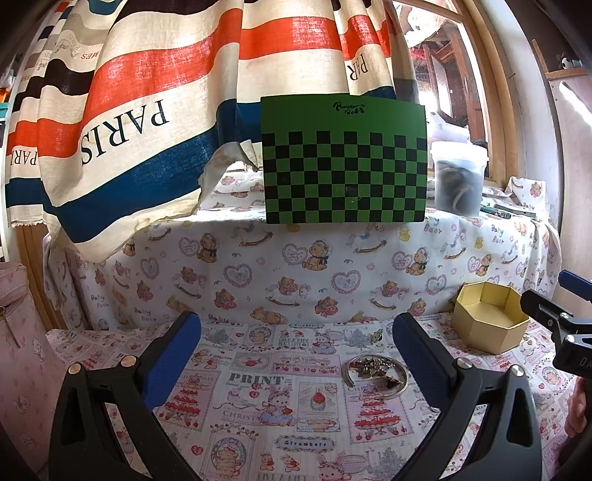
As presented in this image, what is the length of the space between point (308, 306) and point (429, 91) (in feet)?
3.759

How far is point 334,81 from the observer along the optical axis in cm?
27.6

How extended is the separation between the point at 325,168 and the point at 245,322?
8.79 inches

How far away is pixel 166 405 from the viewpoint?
0.502ft

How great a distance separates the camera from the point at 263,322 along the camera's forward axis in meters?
0.296

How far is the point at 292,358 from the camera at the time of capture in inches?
8.94

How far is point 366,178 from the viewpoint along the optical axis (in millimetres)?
213

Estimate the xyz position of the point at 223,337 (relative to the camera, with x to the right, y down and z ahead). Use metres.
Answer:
(-0.091, 0.116, 0.267)

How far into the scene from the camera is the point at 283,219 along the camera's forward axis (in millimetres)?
232

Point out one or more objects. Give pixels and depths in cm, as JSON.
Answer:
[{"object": "green checkered box", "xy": [344, 167], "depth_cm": 21.0}, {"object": "striped curtain", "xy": [148, 93], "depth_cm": 18.2}]

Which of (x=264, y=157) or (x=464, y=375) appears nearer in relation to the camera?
(x=464, y=375)

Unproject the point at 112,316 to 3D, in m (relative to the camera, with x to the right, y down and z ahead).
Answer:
(-0.349, 0.132, 0.316)

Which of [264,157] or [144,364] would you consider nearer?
[144,364]

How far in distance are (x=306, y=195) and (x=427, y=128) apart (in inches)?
6.08

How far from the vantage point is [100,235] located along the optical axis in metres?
0.222

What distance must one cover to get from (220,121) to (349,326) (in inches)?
11.57

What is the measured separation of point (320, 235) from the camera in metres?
0.256

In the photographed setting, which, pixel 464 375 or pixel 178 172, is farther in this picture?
pixel 178 172
